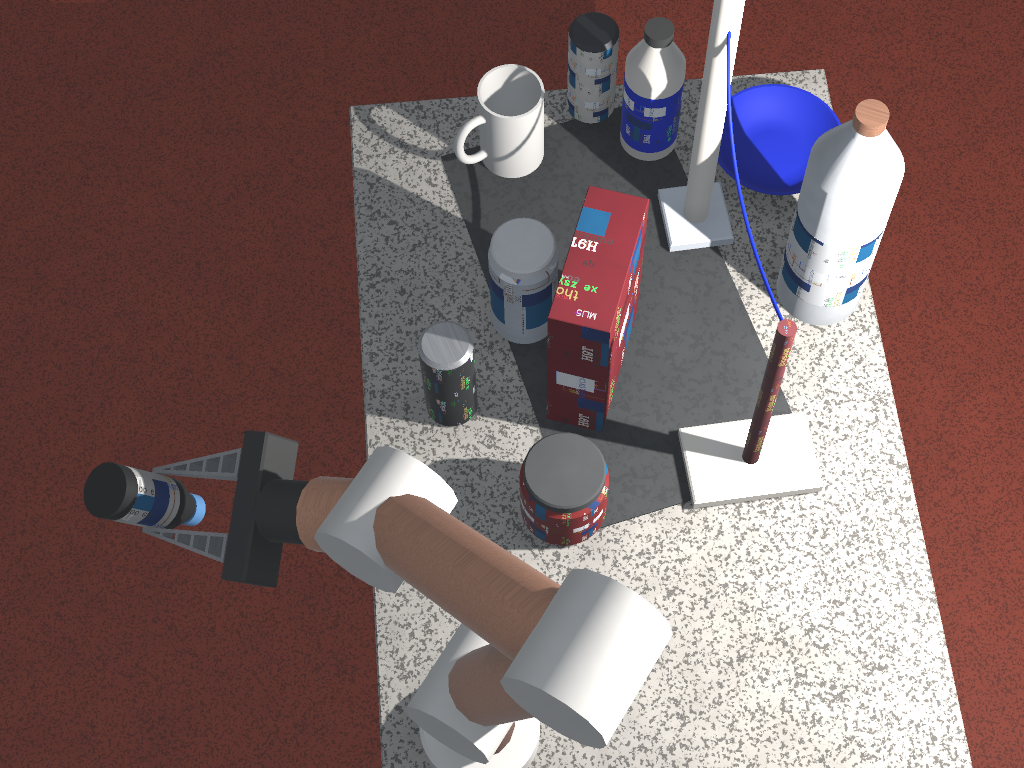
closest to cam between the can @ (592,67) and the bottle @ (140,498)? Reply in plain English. Between the can @ (592,67) and the bottle @ (140,498), the one more in the foreground is the bottle.
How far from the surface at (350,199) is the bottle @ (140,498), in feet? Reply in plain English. As the crow flies, the bottle @ (140,498) to the surface at (350,199) is 4.0 feet.
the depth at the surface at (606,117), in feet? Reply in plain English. The camera sees the surface at (606,117) at a depth of 5.9 feet.
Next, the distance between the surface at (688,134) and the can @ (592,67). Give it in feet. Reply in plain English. Going straight from the surface at (688,134) to the can @ (592,67) covers 0.5 feet.
